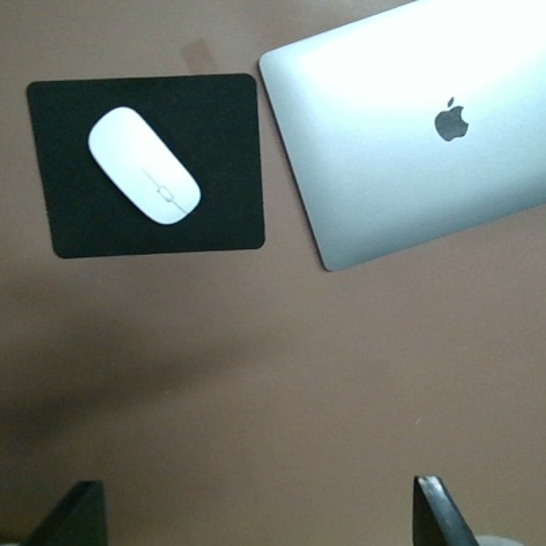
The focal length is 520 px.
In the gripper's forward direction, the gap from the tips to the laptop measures 334 mm.
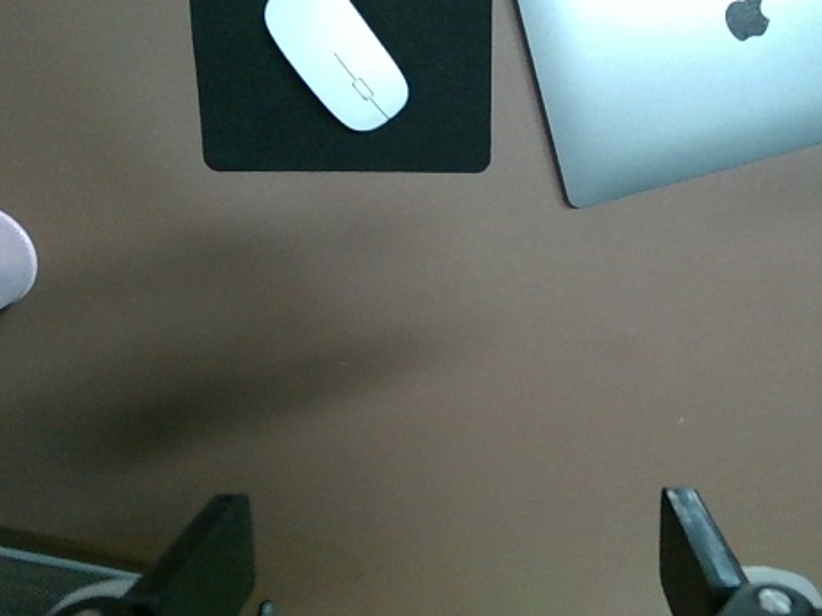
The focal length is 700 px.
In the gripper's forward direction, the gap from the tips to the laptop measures 334 mm.
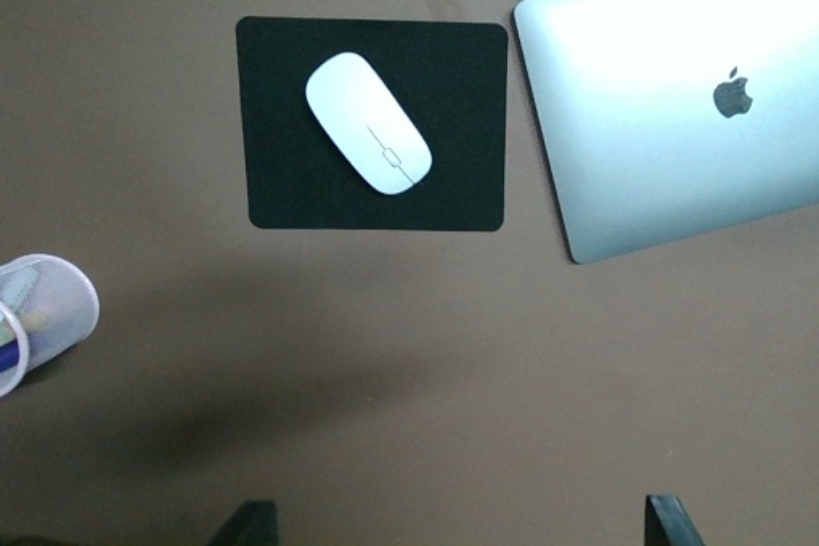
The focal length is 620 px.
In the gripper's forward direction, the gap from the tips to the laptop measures 340 mm.
